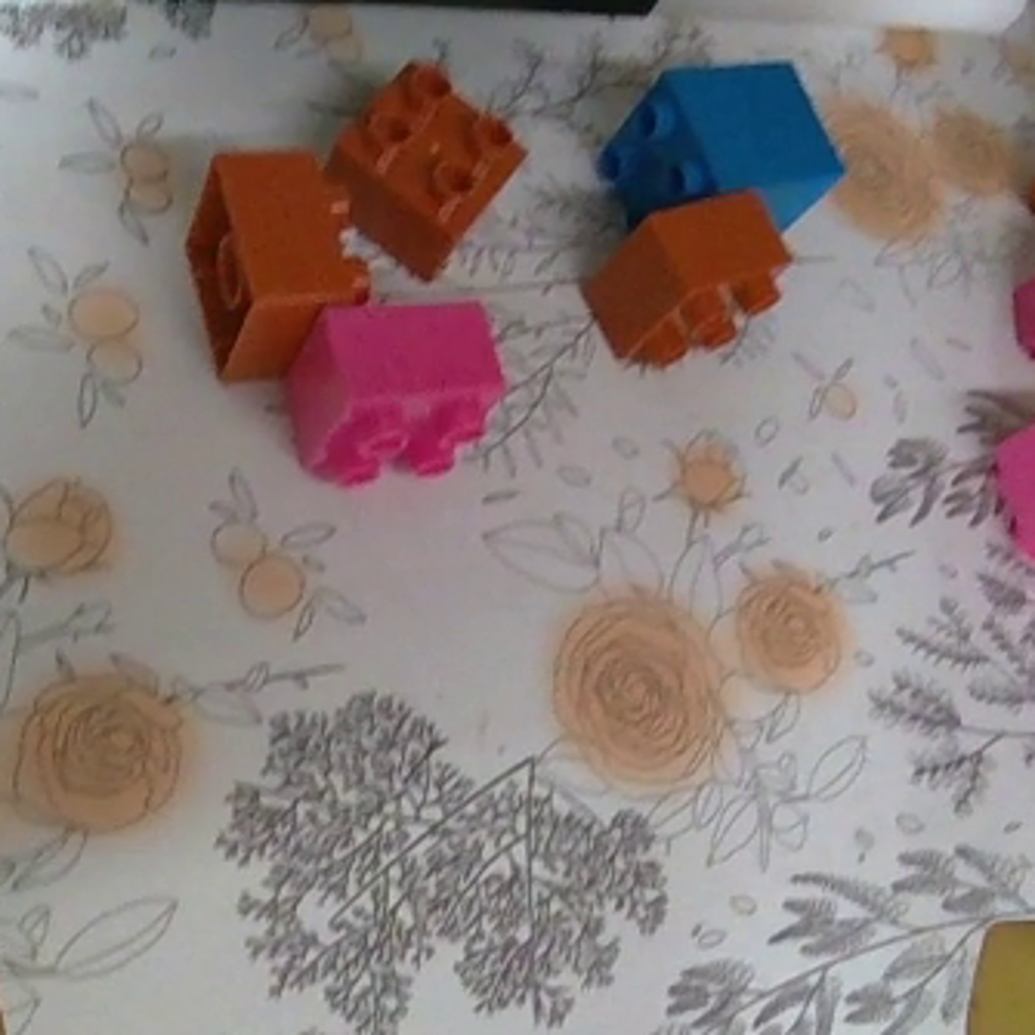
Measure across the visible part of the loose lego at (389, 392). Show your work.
Real span ≈ 4.3 cm
Edge pixels: (285, 402), (506, 382)
Apparent span = √((506 − 285)² + (402 − 382)²) = 222 px
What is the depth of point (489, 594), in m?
0.240
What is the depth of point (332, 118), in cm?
26.5
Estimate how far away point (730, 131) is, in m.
0.265
